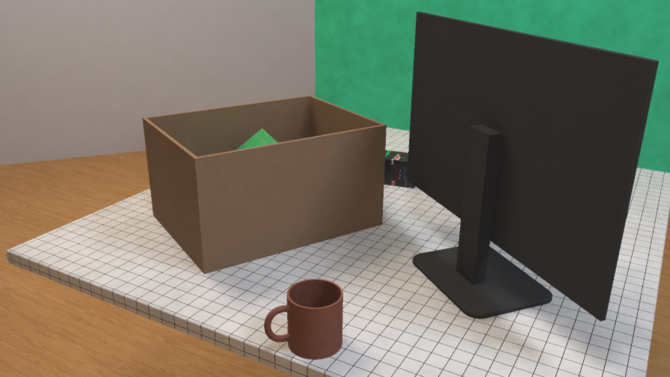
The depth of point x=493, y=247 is 3.9 ft.
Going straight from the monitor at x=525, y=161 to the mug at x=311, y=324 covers 1.3 ft.
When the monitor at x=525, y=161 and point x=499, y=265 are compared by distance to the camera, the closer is the monitor at x=525, y=161.
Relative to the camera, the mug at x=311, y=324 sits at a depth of 2.8 ft.
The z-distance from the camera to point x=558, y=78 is 2.7 ft.
